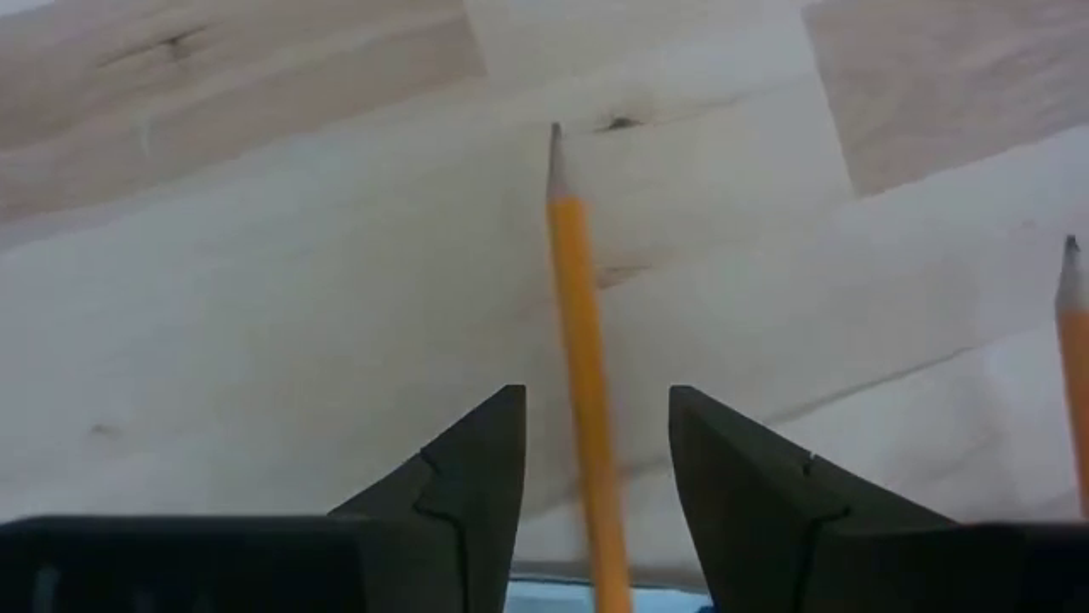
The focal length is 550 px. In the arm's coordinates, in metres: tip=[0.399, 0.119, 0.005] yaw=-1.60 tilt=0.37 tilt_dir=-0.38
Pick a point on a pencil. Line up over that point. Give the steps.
Pencil: pixel (579, 324)
Going straight down, the gripper lands at: (586, 391)
Offset right in the image ≈ -0.001 m
Offset up in the image ≈ 0.015 m
Image right, in the arm's axes = (cos(yaw), sin(yaw)) = (cos(-1.60), sin(-1.60)) = (-0.029, -1.000)
Image up, in the arm's axes = (-sin(yaw), cos(yaw)) = (1.000, -0.029)
Move = offset right × image right + offset up × image up = -0.001 × (-0.029, -1.000) + 0.015 × (1.000, -0.029) = (0.015, 0.001) m
Target = tip + move = (0.399, 0.119) + (0.015, 0.001) = (0.414, 0.120) m
Length of the move = √(0.015² + 0.001²) = 0.015 m
Lined up before moving (within 0.02 m)? 0.015 < 0.02, so yes
